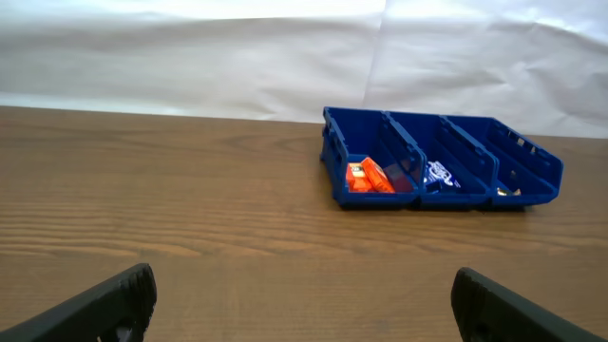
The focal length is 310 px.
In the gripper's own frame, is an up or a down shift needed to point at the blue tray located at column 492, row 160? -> Down
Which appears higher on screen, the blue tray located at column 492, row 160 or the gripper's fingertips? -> The blue tray located at column 492, row 160
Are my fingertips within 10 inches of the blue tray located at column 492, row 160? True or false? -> False
